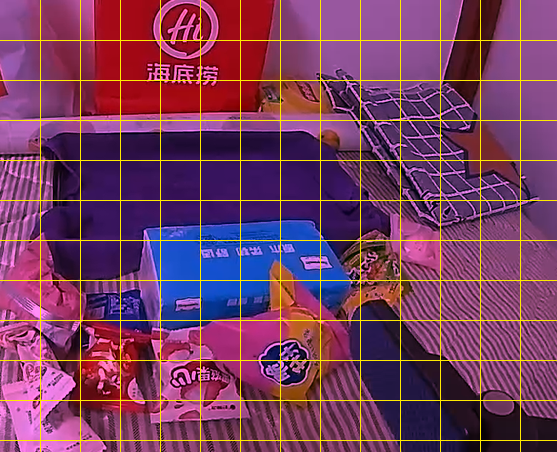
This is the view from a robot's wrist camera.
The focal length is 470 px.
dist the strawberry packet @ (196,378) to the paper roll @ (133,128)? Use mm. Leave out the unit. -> 352
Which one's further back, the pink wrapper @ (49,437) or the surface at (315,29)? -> surface at (315,29)
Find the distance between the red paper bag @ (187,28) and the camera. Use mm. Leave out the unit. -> 554
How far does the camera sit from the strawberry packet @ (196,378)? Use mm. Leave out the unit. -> 309
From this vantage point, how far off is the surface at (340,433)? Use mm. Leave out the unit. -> 326
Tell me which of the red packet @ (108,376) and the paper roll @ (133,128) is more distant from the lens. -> paper roll
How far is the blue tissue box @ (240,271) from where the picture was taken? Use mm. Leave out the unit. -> 357
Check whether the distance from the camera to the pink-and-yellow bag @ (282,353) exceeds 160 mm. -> yes
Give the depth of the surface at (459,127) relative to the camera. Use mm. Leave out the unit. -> 748
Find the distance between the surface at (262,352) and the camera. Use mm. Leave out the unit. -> 304
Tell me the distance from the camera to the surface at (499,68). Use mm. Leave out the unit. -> 801
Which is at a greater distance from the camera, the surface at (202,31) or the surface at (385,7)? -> surface at (385,7)
